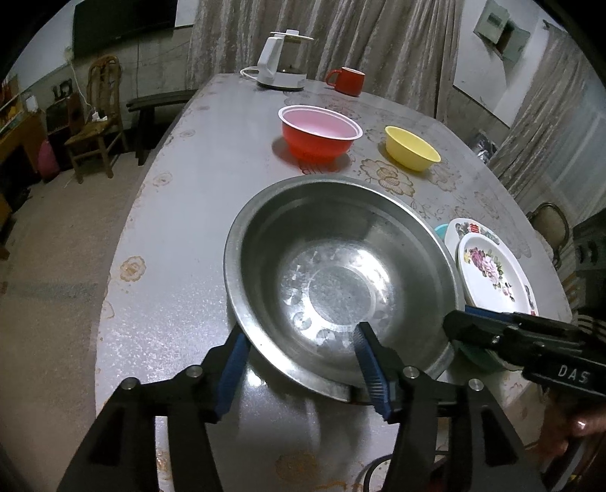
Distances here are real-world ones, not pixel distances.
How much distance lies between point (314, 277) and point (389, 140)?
0.980 feet

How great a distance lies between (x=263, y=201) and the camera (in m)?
0.157

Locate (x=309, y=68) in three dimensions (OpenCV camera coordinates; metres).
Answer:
(0.064, -1.490, 1.309)

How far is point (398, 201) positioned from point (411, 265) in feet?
0.194

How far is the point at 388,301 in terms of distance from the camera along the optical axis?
0.192 m

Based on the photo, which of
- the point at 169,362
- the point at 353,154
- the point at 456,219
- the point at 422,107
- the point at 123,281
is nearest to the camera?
the point at 169,362

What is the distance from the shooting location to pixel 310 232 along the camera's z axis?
19.8cm

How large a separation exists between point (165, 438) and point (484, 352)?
26.1cm

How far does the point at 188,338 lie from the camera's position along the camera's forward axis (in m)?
0.149

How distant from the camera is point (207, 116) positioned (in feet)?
1.096

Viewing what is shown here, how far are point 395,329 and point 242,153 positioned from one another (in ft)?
0.900

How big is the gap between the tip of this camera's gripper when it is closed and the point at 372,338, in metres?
0.045

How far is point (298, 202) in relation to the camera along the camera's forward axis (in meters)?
0.181

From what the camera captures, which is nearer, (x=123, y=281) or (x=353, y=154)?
(x=123, y=281)

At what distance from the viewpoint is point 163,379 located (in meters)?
0.128

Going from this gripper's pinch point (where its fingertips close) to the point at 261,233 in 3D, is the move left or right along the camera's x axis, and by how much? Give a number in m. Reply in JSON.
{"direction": "left", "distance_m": 0.027}

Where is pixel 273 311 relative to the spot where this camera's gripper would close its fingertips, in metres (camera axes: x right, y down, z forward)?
(-0.019, -0.002, 0.028)

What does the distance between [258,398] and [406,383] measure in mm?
108

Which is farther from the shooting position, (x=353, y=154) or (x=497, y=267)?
(x=353, y=154)

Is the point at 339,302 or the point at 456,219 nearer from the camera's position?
the point at 339,302

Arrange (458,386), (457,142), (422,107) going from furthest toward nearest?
1. (422,107)
2. (457,142)
3. (458,386)

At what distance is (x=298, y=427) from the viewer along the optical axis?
5.21 inches

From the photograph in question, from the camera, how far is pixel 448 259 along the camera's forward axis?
16.8 cm

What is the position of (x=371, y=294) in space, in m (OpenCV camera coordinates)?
(0.061, 0.025, 0.196)

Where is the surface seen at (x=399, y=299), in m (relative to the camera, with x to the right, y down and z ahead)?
(0.085, 0.030, 0.189)

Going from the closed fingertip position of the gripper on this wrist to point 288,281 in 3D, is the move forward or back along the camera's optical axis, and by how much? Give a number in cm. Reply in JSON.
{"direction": "forward", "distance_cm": 5.4}

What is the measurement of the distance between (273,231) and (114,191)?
175.5 centimetres
